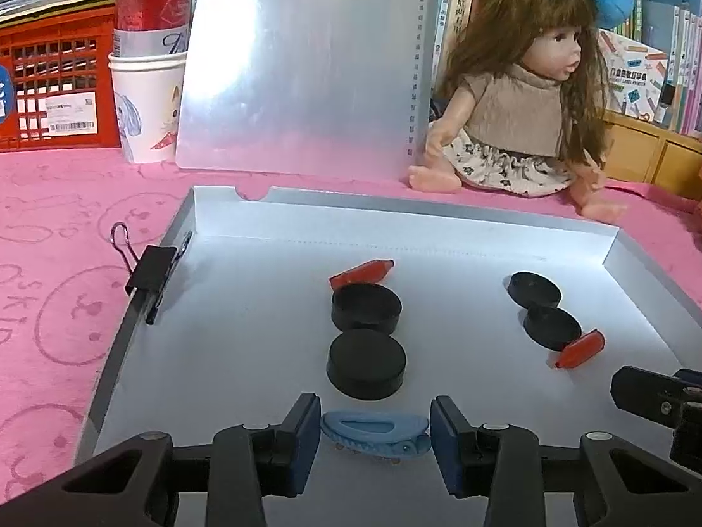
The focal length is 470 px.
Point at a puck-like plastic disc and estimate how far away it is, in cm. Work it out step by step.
Pixel: (365, 360)
Edges: (329, 356), (403, 372)
Span in pixels = √((403 - 329)² + (372 - 356)²) = 76 px
True span ≈ 3.2 cm
Depth = focal length · true span / span in pixels = 470 · 3.2 / 76 = 19.8 cm
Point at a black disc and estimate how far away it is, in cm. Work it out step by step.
Pixel: (357, 305)
Edges: (331, 306), (400, 310)
Span in pixels = √((400 - 331)² + (310 - 306)²) = 69 px
True span ≈ 3.3 cm
Depth = focal length · true span / span in pixels = 470 · 3.3 / 69 = 22.5 cm
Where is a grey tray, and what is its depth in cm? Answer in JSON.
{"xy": [242, 334], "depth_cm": 21.2}
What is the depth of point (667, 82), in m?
0.488
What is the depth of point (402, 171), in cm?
41.0
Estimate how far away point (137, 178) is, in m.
0.345
